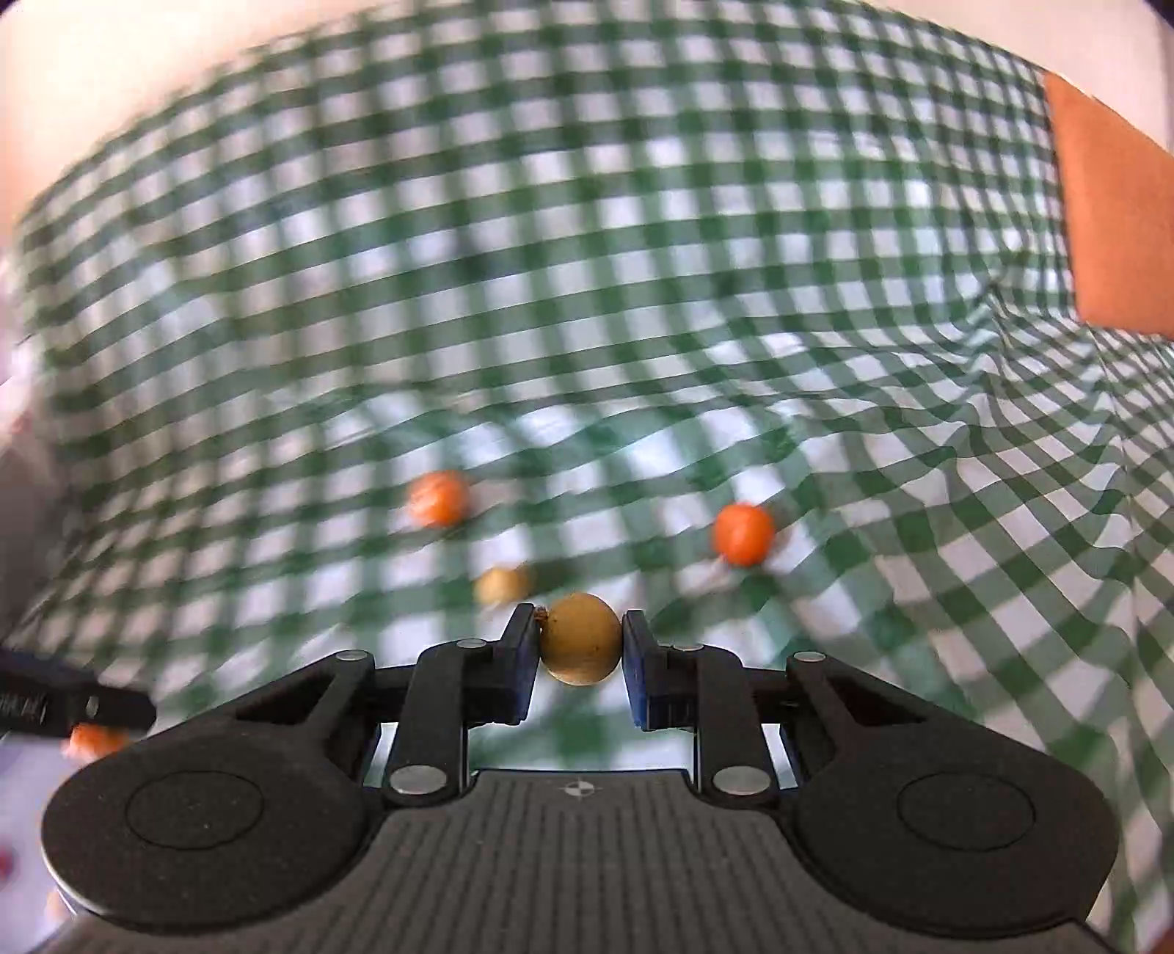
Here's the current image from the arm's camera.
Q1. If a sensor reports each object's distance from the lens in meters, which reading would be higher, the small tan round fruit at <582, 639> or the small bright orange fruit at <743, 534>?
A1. the small bright orange fruit

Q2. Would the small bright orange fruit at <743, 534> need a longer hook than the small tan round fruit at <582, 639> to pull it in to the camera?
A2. yes

